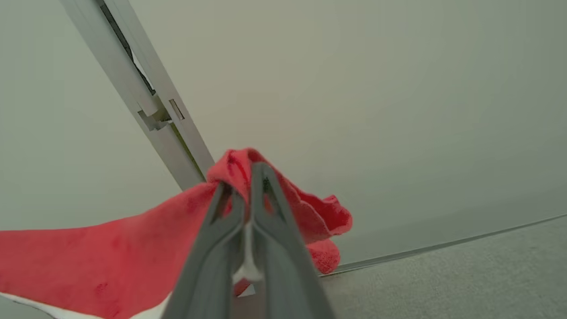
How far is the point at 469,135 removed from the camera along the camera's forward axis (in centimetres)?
53.9

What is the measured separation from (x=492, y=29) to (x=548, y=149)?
23.2 centimetres

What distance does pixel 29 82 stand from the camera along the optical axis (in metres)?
0.44

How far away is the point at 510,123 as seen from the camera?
532mm

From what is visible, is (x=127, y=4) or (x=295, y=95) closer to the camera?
(x=127, y=4)

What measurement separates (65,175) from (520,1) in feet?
2.35

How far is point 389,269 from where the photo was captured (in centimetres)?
31.6

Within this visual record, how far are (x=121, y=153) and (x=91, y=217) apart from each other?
0.562 feet

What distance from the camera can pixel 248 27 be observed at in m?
0.43

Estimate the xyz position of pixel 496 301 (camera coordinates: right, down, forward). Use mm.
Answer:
(153, 103, 263)

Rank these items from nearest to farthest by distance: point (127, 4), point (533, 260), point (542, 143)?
point (533, 260) → point (127, 4) → point (542, 143)

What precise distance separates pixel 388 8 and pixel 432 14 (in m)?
0.06

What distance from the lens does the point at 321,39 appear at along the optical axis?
444mm

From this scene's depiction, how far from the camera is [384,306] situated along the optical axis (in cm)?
28.2

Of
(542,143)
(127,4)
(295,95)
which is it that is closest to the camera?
(127,4)

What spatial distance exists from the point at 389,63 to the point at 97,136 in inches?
17.74

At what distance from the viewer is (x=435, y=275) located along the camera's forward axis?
297 mm

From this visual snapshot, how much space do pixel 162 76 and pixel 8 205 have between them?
42.8 cm

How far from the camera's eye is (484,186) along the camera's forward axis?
0.59m

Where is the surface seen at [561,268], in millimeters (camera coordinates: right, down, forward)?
(206, 81, 273)

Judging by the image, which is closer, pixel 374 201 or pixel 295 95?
pixel 295 95

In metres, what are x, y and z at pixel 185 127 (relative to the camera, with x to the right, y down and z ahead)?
(-0.152, -0.050, 0.500)

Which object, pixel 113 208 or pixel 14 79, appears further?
pixel 113 208
